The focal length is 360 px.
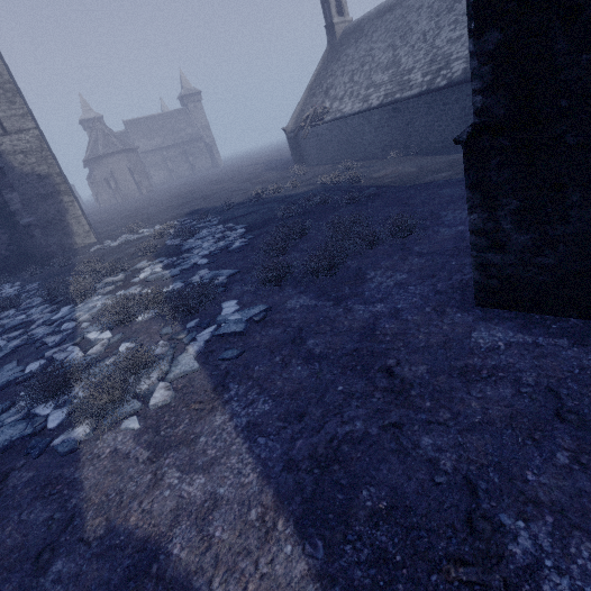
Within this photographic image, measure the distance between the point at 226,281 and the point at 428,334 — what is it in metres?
5.25

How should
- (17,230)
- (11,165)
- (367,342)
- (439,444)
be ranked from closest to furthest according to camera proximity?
(439,444) → (367,342) → (17,230) → (11,165)

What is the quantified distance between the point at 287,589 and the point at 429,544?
1.02 m

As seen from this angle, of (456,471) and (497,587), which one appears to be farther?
(456,471)

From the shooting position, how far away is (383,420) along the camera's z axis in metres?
3.58

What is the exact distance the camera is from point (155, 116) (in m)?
72.2

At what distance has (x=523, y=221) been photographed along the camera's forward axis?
3.80 meters

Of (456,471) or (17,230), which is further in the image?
(17,230)

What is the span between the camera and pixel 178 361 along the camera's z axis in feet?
18.8

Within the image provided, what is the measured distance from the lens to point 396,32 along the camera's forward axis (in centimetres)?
2020

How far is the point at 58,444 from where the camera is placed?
485cm

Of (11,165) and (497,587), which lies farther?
(11,165)

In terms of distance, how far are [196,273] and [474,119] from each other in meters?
7.72

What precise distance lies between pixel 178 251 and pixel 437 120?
13.5 metres

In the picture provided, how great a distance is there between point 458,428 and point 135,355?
453 centimetres

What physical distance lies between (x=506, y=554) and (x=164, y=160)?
80.2 metres

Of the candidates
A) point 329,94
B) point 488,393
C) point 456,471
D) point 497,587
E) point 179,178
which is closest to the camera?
point 497,587

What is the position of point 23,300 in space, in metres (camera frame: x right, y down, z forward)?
(-8.77, 0.10, 12.32)

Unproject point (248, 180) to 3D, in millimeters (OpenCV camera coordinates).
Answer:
(-4027, -10179, 31179)

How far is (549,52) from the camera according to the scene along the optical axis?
2928 mm

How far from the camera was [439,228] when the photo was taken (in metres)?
7.68

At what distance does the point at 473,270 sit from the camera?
177 inches

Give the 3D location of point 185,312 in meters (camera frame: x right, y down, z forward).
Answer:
(-2.14, 0.31, 7.30)
